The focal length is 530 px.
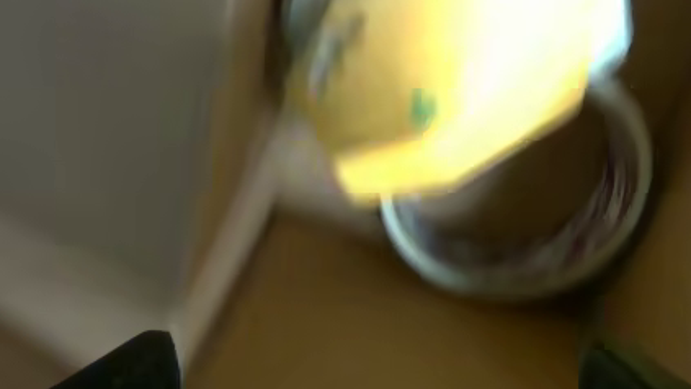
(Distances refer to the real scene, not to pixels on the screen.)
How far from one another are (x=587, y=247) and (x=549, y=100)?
0.070m

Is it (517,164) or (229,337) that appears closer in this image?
(229,337)

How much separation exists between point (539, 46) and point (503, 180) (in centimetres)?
7.8

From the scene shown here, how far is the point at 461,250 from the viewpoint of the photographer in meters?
0.206

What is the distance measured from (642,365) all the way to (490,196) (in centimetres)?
12.6

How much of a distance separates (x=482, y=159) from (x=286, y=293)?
2.99 inches

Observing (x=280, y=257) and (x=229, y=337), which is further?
(x=280, y=257)

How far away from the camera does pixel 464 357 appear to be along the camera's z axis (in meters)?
0.172

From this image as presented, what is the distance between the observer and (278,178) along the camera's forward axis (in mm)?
211

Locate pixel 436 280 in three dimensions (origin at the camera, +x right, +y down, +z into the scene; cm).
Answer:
(3.5, 3.2, 20.0)

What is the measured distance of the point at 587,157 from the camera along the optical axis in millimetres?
189

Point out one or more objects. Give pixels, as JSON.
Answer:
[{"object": "clear tape ring", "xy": [533, 231]}]

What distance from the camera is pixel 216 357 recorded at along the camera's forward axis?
0.145m

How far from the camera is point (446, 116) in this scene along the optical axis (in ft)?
0.415

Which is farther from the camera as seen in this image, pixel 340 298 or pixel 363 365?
pixel 340 298

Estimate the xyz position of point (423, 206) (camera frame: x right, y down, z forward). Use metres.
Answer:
(0.031, 0.005, 0.207)

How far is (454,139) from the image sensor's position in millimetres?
136

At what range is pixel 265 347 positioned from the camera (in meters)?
0.153
